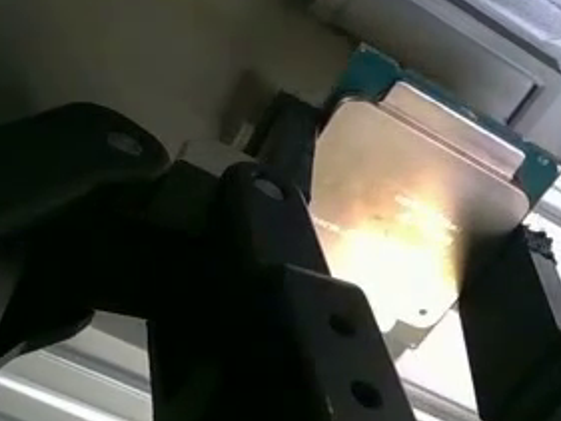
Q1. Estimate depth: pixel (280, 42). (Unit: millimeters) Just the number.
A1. 186

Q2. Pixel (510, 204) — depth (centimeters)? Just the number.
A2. 14.4

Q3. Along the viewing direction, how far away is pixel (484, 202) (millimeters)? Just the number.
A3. 143

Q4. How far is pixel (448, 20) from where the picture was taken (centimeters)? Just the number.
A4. 16.9

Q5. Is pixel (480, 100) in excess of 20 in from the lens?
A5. no

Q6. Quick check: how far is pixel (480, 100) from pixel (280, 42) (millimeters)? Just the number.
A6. 48

